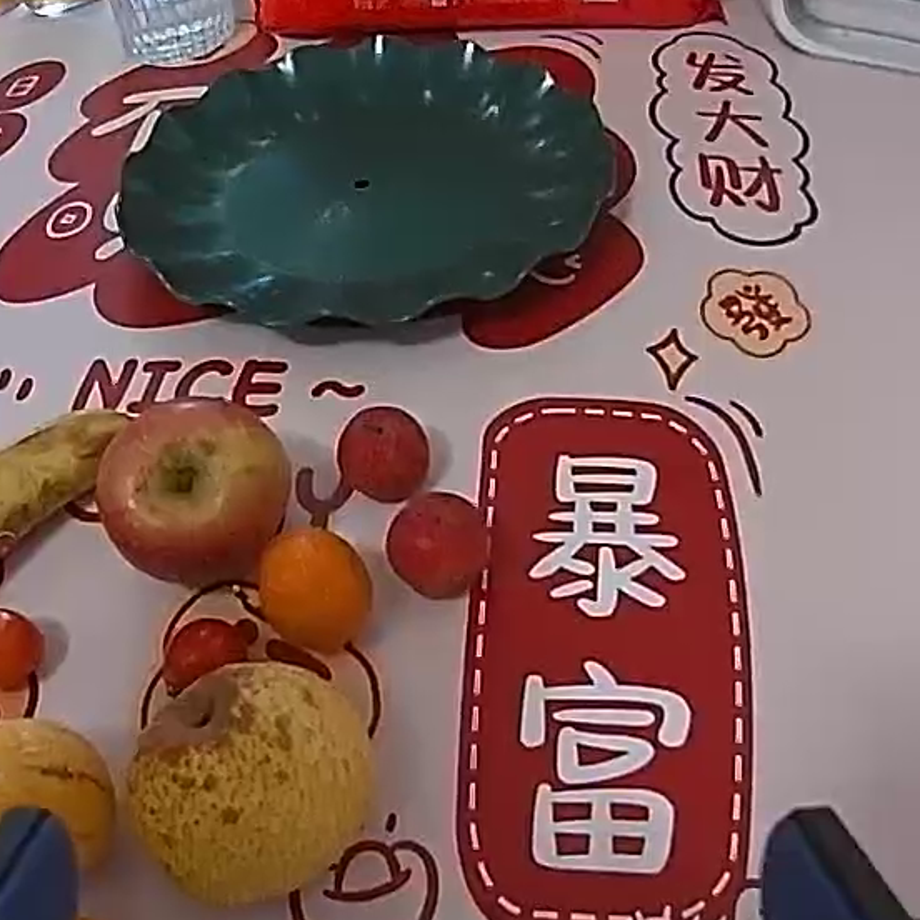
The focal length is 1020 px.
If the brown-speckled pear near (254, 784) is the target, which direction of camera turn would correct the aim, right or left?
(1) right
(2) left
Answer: (2) left
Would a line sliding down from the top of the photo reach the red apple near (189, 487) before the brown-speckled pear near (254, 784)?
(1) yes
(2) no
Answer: (1) yes
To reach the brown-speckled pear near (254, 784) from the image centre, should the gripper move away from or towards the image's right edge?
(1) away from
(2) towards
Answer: (1) away from
